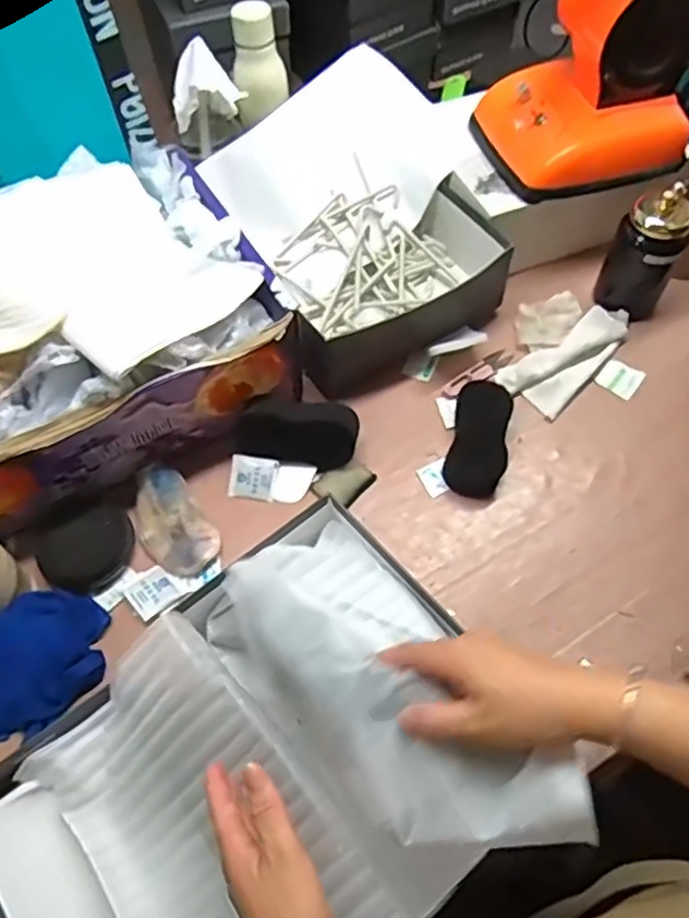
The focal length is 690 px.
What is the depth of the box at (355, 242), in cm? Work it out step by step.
Edge pixels: (336, 61), (479, 327)
Actual size ~ 37.7 cm
Size in the image = sqrt((479 - 336)**2 + (327 - 61)**2) = 302 px
Distance = focal length * actual size / size in the image = 690 * 37.7 / 302 = 86.1 cm
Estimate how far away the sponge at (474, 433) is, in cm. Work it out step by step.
Edge pixels: (491, 381), (467, 498)
Actual size ~ 13.0 cm
Size in the image = sqrt((491 - 467)**2 + (498 - 381)**2) = 119 px
Distance = focal length * actual size / size in the image = 690 * 13.0 / 119 = 75.4 cm
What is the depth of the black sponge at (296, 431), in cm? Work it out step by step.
Edge pixels: (239, 417), (356, 444)
Actual size ~ 12.8 cm
Size in the image = sqrt((356 - 239)**2 + (444 - 417)**2) = 120 px
Distance = focal length * actual size / size in the image = 690 * 12.8 / 120 = 73.6 cm
